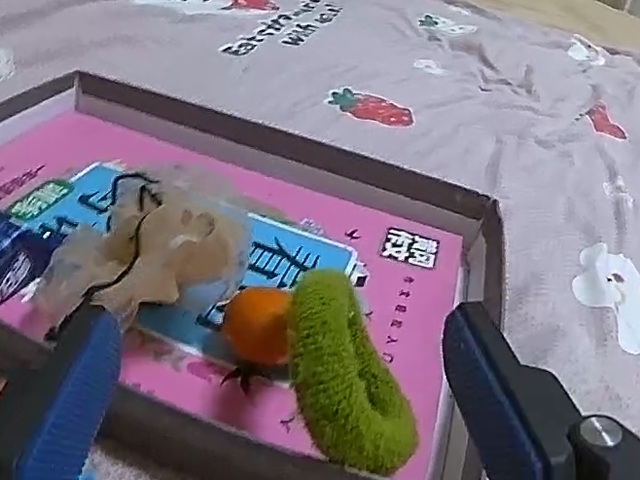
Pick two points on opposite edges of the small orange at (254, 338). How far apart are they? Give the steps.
Real span ≈ 3.2 cm
Endpoints: (253, 367), (256, 287)
Span in the image = √((256 − 253)² + (367 − 287)²) = 80 px
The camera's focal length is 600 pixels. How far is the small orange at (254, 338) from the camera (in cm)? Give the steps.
Depth = focal length × real span / span in the image = 600 × 3.2 / 80 = 24.0 cm
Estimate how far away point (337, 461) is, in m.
0.166
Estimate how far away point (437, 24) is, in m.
0.761
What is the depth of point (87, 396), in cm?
9.5
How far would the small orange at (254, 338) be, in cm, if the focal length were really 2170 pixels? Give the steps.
Depth = focal length × real span / span in the image = 2170 × 3.2 / 80 = 86.8 cm
